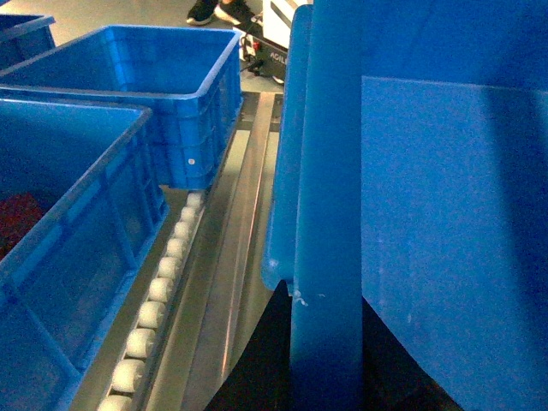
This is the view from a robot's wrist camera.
(1) How far is the shelf rollers at 159,291 from where the picture was taken?
Solution: about 43.3 cm
(2) quick q: the spot at pixel 420,324 under 15 cm from the cam?
Solution: no
(3) How far from the camera would you say the spot at pixel 329,42 is?
Solution: about 10.3 cm
